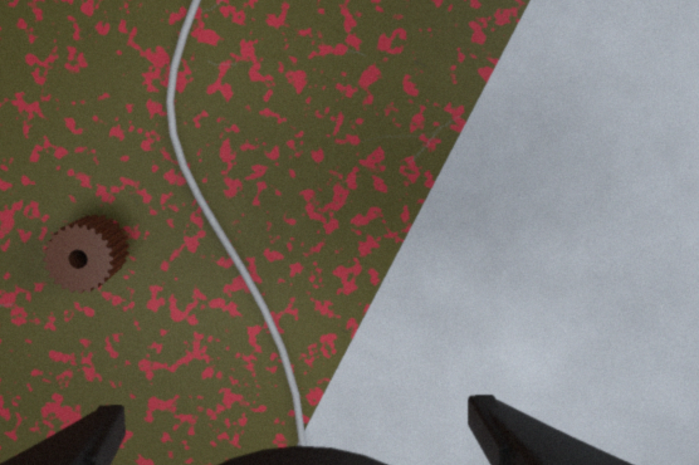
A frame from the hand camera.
Operator: gap between jaw tips and the gear seen at (98, 248)? In inches, please. Round it. Format: JSON
Robot: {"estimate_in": 4}
Operator: Determine the lateral and vertical displacement of the end effector required to align it with the point at (200, 460) in the gripper's own frame. In inches, please. Round it. Format: JSON Use signs: + is right and up.
Robot: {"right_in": -2, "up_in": -3}
Operator: Give the fingertip-relative position of the point at (424, 153), gripper frame. In inches, please. Round it. Format: JSON Count right and up and forward as positive.
Robot: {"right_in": 2, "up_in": 2, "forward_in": 4}
Operator: How far back from the lens is the point at (200, 460)? In inches, please. Round it. Format: JSON
Robot: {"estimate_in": 10}
